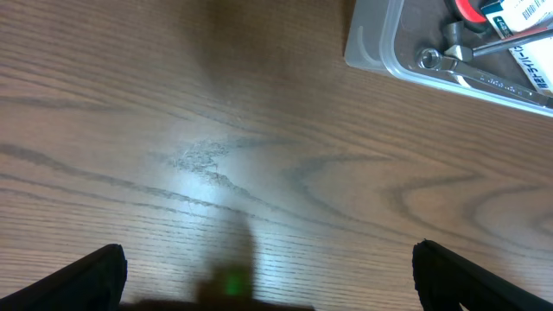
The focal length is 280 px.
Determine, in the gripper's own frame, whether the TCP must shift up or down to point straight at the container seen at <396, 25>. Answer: up
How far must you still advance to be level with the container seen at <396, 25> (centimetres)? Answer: 10.6 centimetres
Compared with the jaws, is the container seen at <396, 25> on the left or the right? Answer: right
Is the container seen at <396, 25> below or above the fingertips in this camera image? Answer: above
